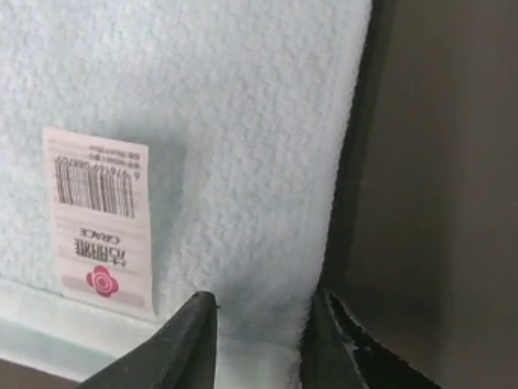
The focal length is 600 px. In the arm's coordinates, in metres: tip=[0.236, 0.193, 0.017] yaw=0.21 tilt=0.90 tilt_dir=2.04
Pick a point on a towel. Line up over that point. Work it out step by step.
Towel: pixel (166, 5)
Where the gripper would land: (266, 303)
Error right in the image ≈ -0.026 m
Error up in the image ≈ 0.076 m
Image right, in the arm's axes = (cos(yaw), sin(yaw)) = (cos(0.21), sin(0.21)) = (0.978, 0.208)
Image up, in the arm's axes = (-sin(yaw), cos(yaw)) = (-0.208, 0.978)
Move = error right · image right + error up · image up = -0.026 · (0.978, 0.208) + 0.076 · (-0.208, 0.978) = (-0.041, 0.069) m
Target = tip + move = (0.236, 0.193) + (-0.041, 0.069) = (0.195, 0.262) m
Length of the move = √((-0.041)² + 0.069²) = 0.080 m
Lined up already (within 0.02 m)? 0.080 ≥ 0.02, so no
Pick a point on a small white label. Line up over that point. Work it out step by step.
Small white label: pixel (94, 173)
Where the gripper would land: (266, 303)
Error right in the image ≈ -0.042 m
Error up in the image ≈ 0.033 m
Image right, in the arm's axes = (cos(yaw), sin(yaw)) = (cos(0.21), sin(0.21)) = (0.978, 0.208)
Image up, in the arm's axes = (-sin(yaw), cos(yaw)) = (-0.208, 0.978)
Move = error right · image right + error up · image up = -0.042 · (0.978, 0.208) + 0.033 · (-0.208, 0.978) = (-0.048, 0.024) m
Target = tip + move = (0.236, 0.193) + (-0.048, 0.024) = (0.188, 0.217) m
Length of the move = √((-0.048)² + 0.024²) = 0.054 m
Lined up already (within 0.02 m)? 0.054 ≥ 0.02, so no
